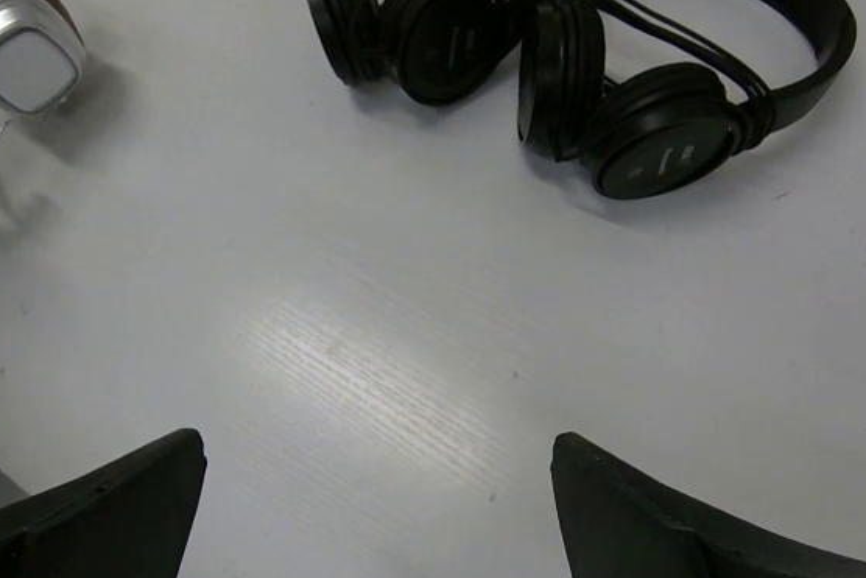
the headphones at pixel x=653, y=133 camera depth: 10.4 inches
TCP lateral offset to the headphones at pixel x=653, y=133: right by 4.5 inches
